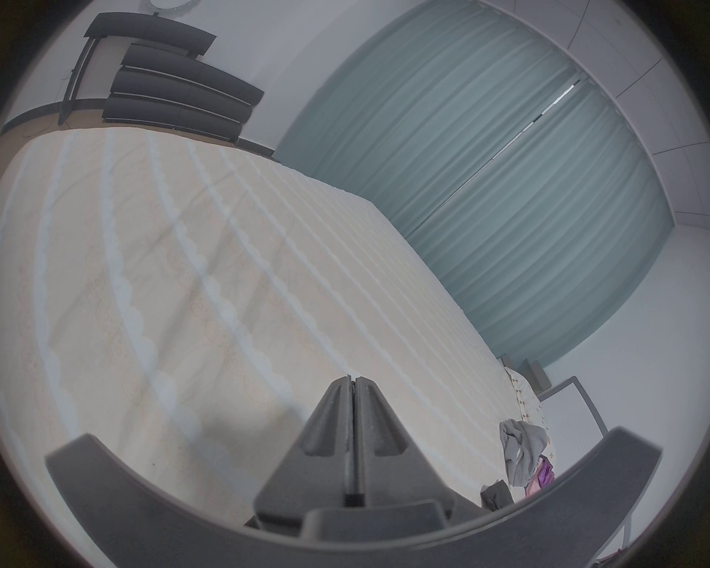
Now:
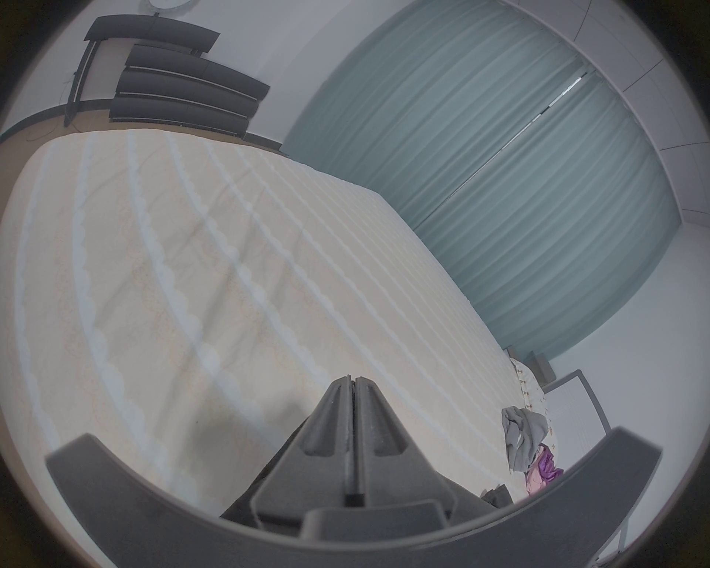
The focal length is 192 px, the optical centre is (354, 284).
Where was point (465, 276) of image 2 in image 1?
[459, 284]
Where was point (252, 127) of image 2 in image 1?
[244, 132]
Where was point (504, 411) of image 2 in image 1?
[501, 424]
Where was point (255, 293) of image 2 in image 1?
[223, 311]
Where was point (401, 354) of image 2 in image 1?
[394, 375]
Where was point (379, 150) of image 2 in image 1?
[372, 158]
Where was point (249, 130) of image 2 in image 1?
[241, 135]
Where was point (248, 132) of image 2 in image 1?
[241, 138]
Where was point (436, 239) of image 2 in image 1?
[429, 247]
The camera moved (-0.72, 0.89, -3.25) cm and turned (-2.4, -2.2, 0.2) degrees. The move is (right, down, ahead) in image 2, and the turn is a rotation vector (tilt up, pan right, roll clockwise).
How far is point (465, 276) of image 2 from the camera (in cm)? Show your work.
Same point in image 1: (459, 284)
Lens distortion: too large to triangulate
Depth ≈ 136.1 cm
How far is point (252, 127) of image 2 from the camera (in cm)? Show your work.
Same point in image 1: (244, 132)
Lens distortion: too large to triangulate
Depth ≈ 137.5 cm
